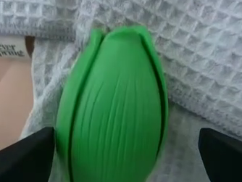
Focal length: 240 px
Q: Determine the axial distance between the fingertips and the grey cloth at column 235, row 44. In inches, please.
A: 0.4
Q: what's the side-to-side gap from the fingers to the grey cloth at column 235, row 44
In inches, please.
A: right: 1.9
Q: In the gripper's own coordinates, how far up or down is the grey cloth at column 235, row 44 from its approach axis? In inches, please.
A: up: 1.6
